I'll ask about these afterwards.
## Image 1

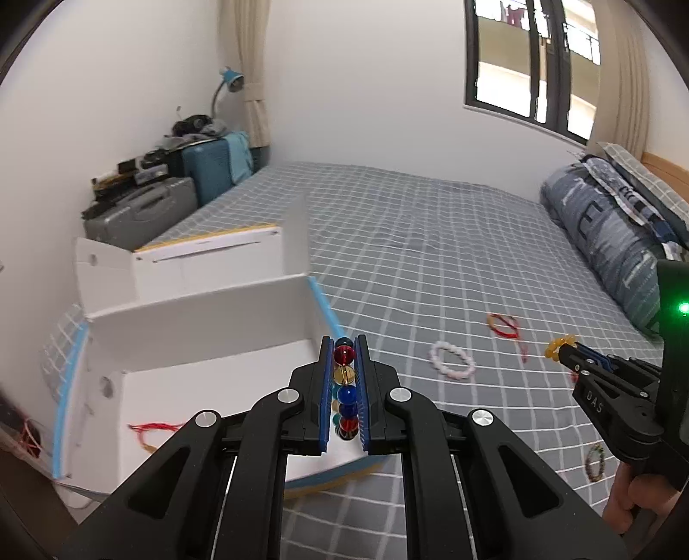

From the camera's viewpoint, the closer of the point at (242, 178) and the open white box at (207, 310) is the open white box at (207, 310).
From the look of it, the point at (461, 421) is 2.6 inches from the camera.
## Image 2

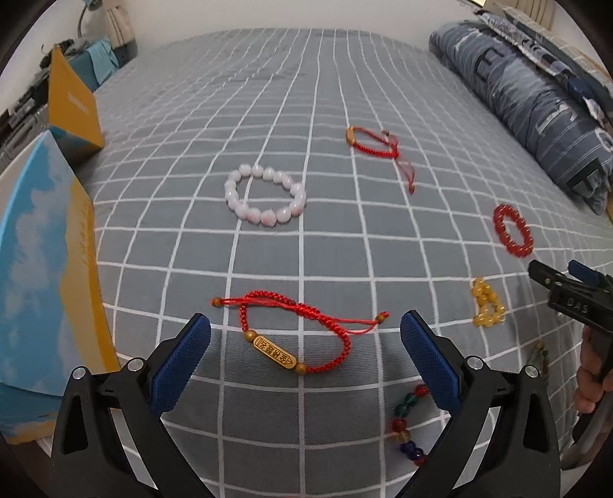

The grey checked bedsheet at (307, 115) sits 11.8 inches from the camera.
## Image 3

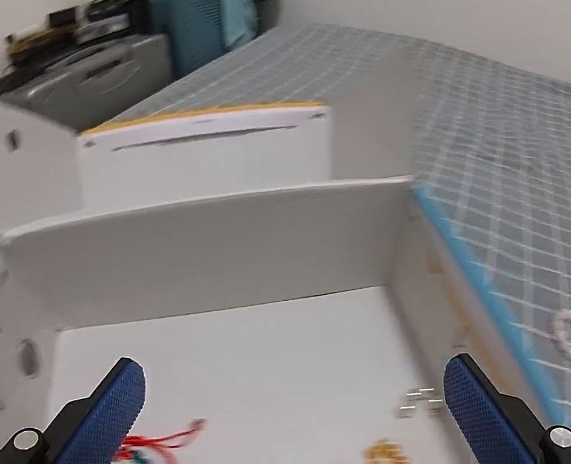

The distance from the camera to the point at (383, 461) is 8.8 inches.
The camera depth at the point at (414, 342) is 11.8 inches.
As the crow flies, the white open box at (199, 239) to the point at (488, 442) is 9.4 inches.
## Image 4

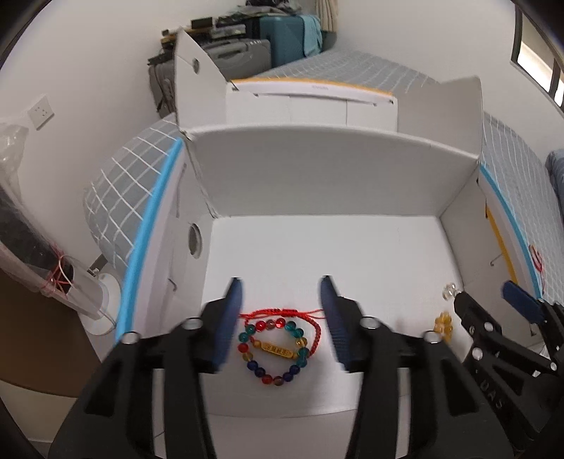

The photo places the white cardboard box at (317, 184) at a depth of 8.6 inches.
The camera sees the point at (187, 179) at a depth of 6.8 inches.
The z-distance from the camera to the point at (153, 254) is 4.5 inches.
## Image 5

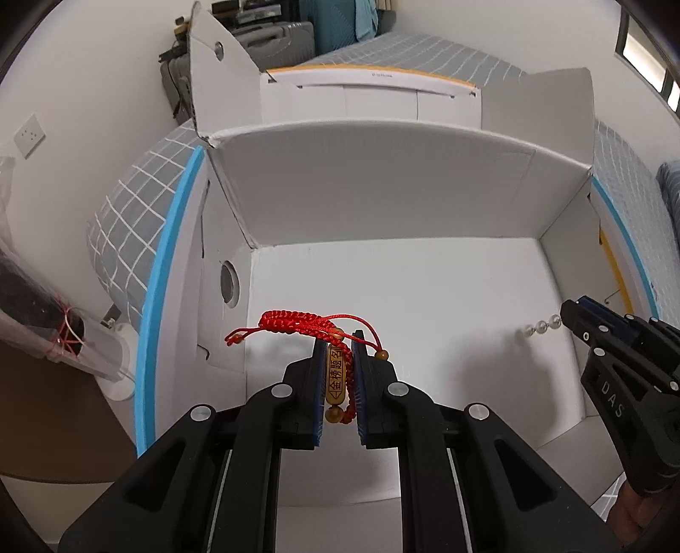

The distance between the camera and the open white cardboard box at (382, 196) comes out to 7.5 inches.
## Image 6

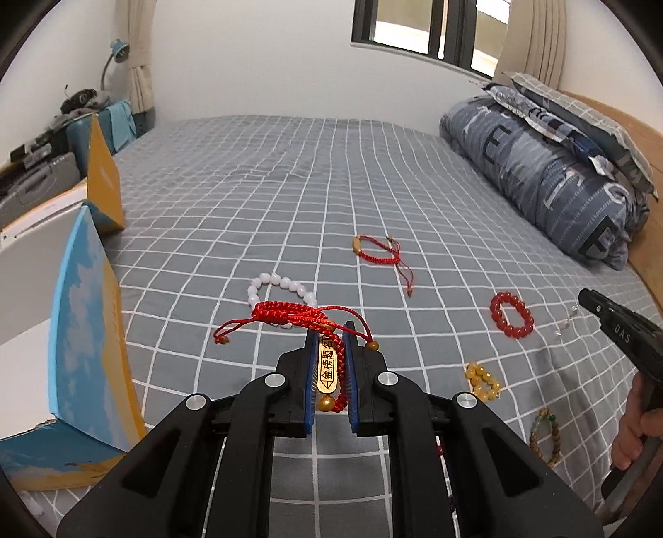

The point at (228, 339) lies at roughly 8.5 inches from the camera.
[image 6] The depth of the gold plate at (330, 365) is 4.1 inches.
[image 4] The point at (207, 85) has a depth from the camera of 8.6 inches.
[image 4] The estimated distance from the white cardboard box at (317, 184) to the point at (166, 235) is 6.0 inches.
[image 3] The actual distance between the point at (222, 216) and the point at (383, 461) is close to 8.4 inches.
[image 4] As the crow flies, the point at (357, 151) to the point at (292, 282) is 5.6 inches.
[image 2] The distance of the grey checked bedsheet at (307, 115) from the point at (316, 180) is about 6.1 inches.
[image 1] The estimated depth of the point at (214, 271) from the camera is 19.8 inches.
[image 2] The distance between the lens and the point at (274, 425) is 4.4 inches.
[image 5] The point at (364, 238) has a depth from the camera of 9.3 inches.
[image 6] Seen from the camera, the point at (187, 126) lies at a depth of 34.0 inches.
